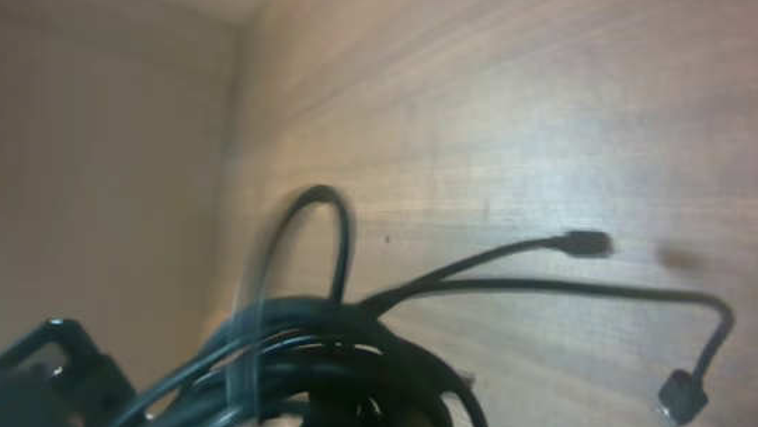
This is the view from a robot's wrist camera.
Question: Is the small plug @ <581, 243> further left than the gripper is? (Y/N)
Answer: N.

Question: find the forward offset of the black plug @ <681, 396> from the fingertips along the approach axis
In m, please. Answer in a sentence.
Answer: Along the gripper's pointing direction, the black plug @ <681, 396> lies ahead of the fingertips by 0.08 m.

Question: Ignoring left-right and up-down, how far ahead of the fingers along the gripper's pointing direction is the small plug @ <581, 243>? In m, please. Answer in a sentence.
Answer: Only counting the approach direction, the small plug @ <581, 243> is forward of the fingertip plane by 0.15 m.

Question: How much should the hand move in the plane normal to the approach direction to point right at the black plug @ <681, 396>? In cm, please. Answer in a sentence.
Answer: Aligning the claw with the black plug @ <681, 396> in the end effector's frame takes 13 cm to the right and 7 cm down.

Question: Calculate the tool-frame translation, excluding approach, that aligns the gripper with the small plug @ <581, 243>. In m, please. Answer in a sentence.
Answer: To line the gripper up with the small plug @ <581, 243> in its own frame, it should move 0.11 m to the right and 0.03 m down.

